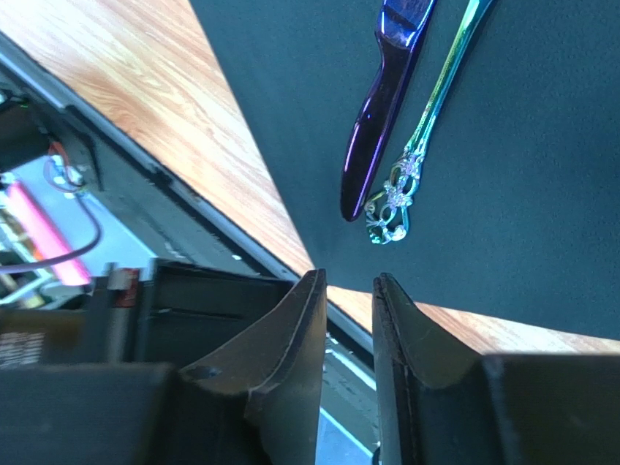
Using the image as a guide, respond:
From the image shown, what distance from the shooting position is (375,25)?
18.1 centimetres

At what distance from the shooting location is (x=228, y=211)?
36.1 cm

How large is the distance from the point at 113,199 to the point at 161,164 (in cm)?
14.1

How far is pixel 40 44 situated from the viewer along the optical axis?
443 millimetres

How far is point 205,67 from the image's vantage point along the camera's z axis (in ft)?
0.914

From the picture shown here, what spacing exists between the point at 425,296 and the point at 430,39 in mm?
135

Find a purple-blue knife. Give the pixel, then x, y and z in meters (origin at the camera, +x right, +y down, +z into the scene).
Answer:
(387, 84), at (0.032, -0.060, 0.189)

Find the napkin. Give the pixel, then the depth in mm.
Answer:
(535, 183), 169 mm

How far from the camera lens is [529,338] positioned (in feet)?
0.700

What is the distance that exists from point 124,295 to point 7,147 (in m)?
0.367

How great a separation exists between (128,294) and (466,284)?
161mm

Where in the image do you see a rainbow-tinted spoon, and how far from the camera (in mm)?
(441, 96), 174 mm

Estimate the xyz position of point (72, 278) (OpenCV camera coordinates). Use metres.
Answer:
(-0.444, 0.086, 0.924)

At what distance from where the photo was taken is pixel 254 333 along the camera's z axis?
0.096m

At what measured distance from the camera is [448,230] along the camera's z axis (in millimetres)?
213

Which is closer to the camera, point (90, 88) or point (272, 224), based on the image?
point (272, 224)

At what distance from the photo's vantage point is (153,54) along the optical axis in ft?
1.026

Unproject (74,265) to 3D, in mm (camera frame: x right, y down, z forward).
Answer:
(-417, 58, 873)

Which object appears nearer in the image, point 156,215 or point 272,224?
point 272,224

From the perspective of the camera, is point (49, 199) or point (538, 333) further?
point (49, 199)
